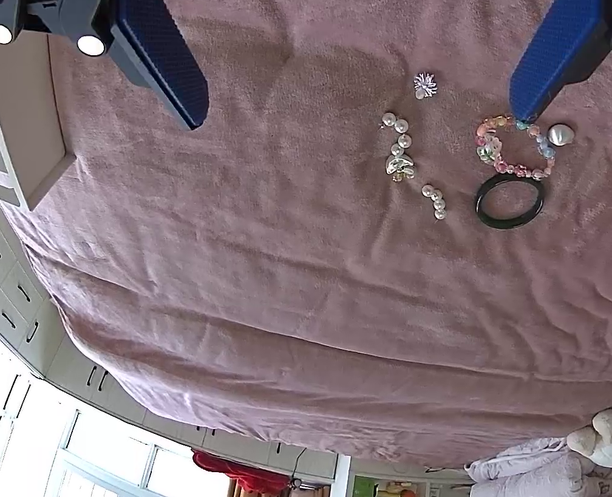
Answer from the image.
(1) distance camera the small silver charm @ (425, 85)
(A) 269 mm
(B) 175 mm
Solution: (A) 269 mm
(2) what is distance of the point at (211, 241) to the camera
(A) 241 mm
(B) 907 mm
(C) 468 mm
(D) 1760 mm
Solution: (C) 468 mm
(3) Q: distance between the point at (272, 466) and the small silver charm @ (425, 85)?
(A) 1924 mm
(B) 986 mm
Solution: (A) 1924 mm
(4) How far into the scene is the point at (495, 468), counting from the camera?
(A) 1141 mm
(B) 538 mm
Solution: (A) 1141 mm
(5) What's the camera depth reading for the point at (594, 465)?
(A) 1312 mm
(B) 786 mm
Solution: (B) 786 mm
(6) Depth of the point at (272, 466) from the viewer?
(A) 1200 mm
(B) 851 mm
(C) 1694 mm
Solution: (C) 1694 mm
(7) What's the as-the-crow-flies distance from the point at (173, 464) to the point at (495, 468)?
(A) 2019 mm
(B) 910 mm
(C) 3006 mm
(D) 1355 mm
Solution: (A) 2019 mm
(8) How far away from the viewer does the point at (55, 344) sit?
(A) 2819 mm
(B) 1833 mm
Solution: (B) 1833 mm
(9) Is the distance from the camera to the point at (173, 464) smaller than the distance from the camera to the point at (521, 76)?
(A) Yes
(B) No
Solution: (B) No
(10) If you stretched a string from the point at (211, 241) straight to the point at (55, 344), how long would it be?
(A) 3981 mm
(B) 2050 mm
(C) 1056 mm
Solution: (B) 2050 mm
